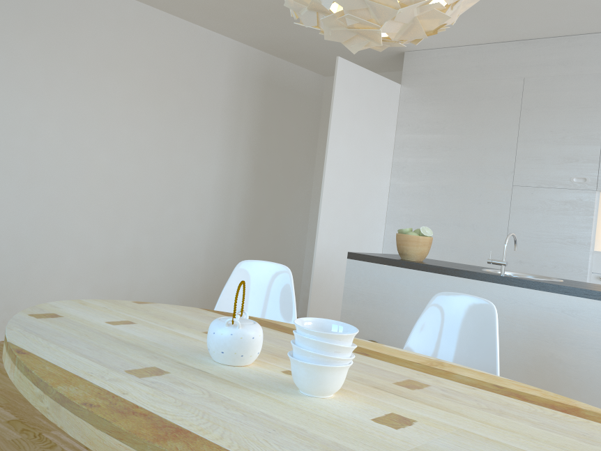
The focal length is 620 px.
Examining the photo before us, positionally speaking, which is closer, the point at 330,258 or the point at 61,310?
the point at 61,310

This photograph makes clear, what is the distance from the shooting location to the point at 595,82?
14.8ft

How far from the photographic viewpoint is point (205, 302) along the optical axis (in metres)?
5.81

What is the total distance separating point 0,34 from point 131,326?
3115 millimetres

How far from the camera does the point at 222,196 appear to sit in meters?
5.83

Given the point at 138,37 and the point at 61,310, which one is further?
the point at 138,37

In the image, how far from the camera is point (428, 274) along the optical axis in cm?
328

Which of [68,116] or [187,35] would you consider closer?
[68,116]

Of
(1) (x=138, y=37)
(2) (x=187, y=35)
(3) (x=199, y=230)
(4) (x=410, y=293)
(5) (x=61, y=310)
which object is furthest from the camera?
(3) (x=199, y=230)

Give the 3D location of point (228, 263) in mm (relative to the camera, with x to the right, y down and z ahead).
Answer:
(-701, 364, 5987)

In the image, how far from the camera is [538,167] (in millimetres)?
4734

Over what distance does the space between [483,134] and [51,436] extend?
3.82 metres

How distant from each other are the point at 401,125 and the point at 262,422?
460 centimetres

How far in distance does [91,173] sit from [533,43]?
3.58m

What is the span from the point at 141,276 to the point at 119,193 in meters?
0.75

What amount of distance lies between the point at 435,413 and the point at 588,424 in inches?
14.5

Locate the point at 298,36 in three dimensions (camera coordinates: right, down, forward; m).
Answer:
(-0.02, -1.68, 5.41)

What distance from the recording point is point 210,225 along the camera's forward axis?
5.76 metres

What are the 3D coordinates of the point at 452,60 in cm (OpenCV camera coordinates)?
(129, -140, 523)

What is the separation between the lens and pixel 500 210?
16.1ft

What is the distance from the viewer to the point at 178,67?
527 cm

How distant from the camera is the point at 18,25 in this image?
13.7ft

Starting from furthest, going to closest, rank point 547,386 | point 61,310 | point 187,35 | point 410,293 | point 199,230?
point 199,230, point 187,35, point 410,293, point 547,386, point 61,310
